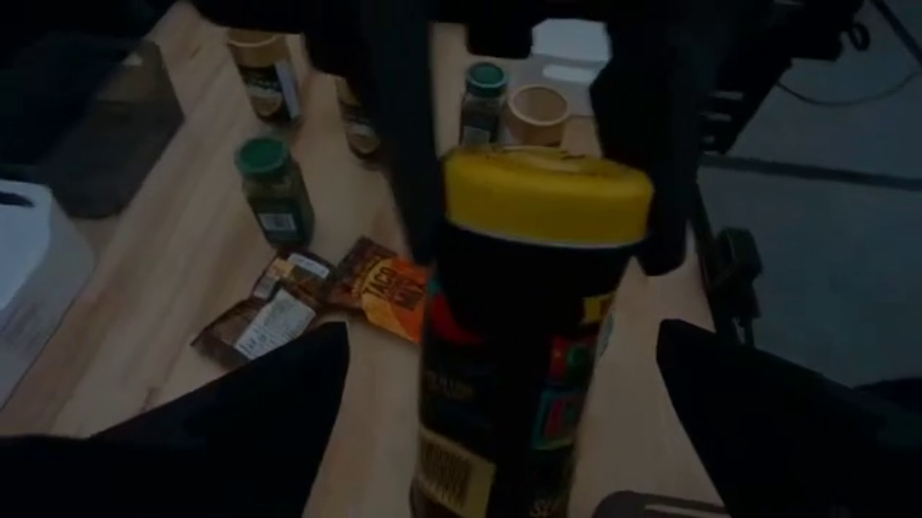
Question: Which lateral direction in the image, right or left, should the brown packet at (x=270, y=317) be shifted to align with the gripper?
Answer: right

Question: Is the green lid at (x=264, y=156) located right or left of the gripper in the camera view?
Answer: left

Question: From the camera's view, to reach the yellow lid at (x=539, y=194), which way must the brown packet at (x=270, y=317) travel horizontally?
Answer: right

